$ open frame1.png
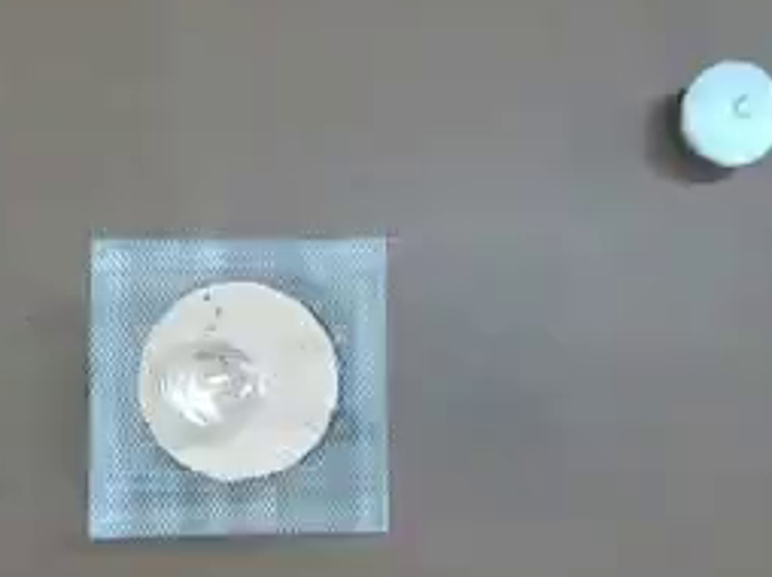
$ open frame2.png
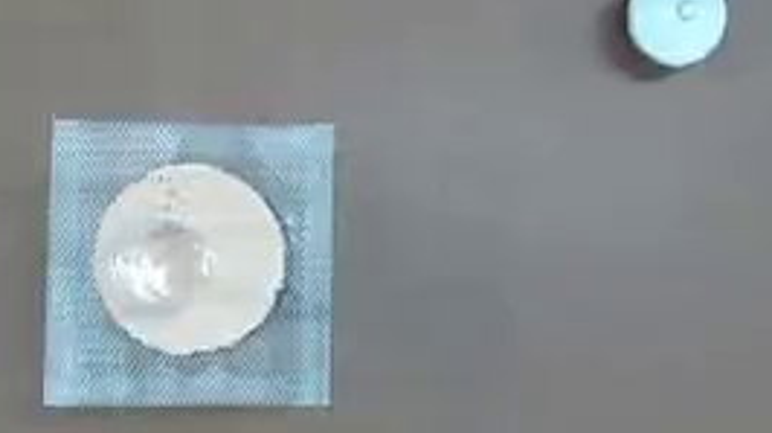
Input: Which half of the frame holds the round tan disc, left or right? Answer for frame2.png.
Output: left
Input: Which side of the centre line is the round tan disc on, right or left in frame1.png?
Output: left
